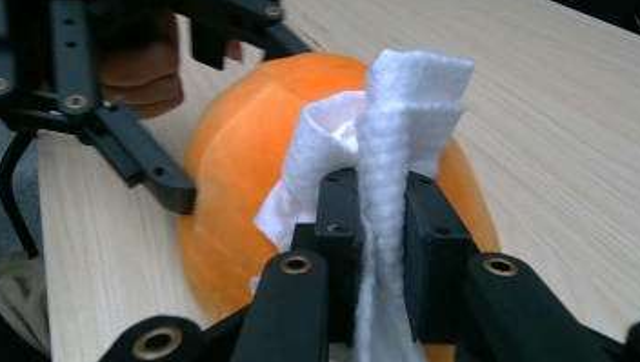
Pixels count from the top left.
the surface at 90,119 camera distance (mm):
129
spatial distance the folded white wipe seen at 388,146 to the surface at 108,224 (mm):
218
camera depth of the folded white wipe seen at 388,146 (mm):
87
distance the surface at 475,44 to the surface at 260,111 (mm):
372
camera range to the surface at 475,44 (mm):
414
